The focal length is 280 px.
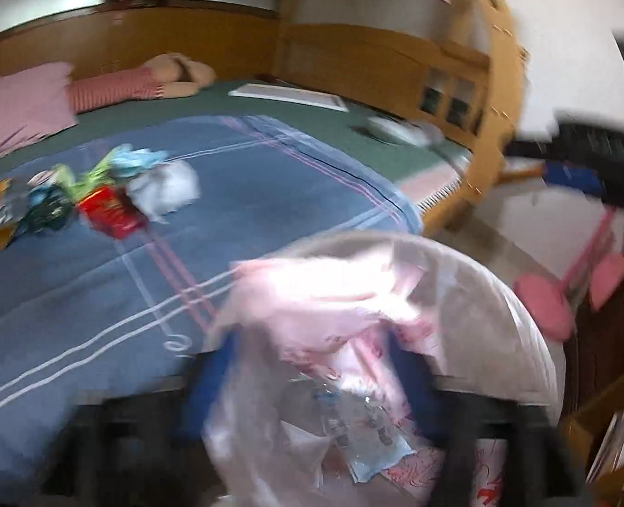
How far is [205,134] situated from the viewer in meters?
0.569

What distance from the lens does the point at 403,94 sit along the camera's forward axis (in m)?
1.156

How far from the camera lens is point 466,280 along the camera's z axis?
25.6 cm

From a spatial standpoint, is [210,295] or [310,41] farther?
[310,41]

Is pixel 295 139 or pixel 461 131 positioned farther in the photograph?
pixel 461 131

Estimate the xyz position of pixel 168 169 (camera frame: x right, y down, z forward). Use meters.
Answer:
(-0.174, -0.103, 0.301)

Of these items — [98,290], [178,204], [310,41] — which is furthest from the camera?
[310,41]

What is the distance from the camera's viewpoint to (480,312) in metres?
0.248

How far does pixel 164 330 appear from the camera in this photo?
209mm

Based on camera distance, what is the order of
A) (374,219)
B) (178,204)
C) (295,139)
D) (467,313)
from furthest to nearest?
(295,139)
(374,219)
(178,204)
(467,313)

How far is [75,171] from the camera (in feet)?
1.210

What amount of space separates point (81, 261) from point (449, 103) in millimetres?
1383

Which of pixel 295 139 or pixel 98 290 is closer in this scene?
pixel 98 290

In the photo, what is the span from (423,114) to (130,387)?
1402 millimetres

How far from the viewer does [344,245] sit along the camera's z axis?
0.270m

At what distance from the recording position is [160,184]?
0.949 ft

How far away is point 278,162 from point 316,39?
4.492 feet

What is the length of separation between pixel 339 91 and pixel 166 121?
3.558 feet

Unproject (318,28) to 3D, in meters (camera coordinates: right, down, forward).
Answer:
(0.042, -1.330, 1.270)

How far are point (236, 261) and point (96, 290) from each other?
0.151 m

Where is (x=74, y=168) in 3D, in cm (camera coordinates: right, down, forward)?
(-45.8, -16.8, 38.0)

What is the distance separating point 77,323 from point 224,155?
0.399m

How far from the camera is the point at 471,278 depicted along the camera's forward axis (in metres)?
0.252
